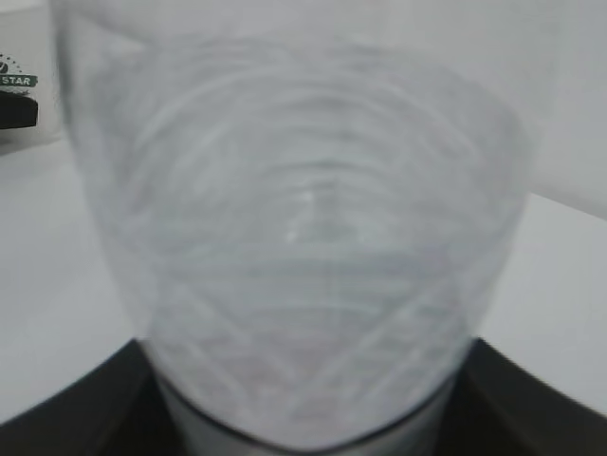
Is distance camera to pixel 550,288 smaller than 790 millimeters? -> yes
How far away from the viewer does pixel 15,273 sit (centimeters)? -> 30.2 centimeters
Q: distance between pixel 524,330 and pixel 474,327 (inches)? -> 1.3 inches
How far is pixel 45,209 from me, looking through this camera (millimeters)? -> 358 millimeters
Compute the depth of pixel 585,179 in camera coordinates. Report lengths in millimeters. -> 396 millimeters
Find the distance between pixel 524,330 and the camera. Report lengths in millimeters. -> 301 millimeters
